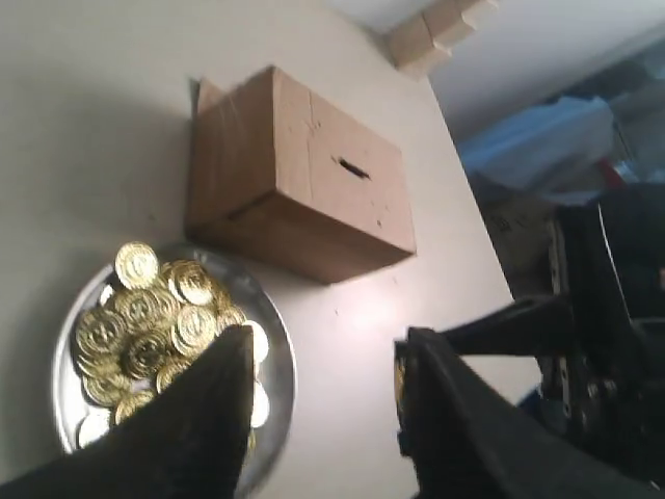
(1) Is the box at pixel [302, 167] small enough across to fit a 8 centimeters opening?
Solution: No
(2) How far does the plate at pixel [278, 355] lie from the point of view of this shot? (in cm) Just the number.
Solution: 44.1
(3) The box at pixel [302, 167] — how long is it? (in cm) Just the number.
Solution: 22.2
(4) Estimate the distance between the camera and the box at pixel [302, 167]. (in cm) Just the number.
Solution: 40.2
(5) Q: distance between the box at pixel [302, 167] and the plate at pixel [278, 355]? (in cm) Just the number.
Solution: 16.3
